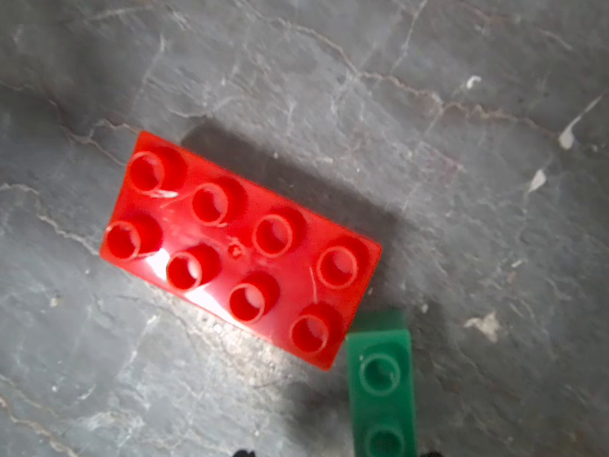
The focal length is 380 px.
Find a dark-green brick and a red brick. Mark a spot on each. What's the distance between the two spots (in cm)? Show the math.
Dark-green brick: pixel (382, 392), depth ≈ 8.8 cm
Red brick: pixel (240, 247), depth ≈ 9.2 cm
Gap in the image plane ≈ 4.6 cm
Depth gap = 9.2 - 8.8 = 0.4 cm
Total distance = √(gap in the image plane² + depth gap²) = √(4.6² + 0.4²) = 4.6 cm
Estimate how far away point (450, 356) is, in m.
0.11
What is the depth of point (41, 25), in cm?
10.9
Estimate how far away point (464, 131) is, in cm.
10.2
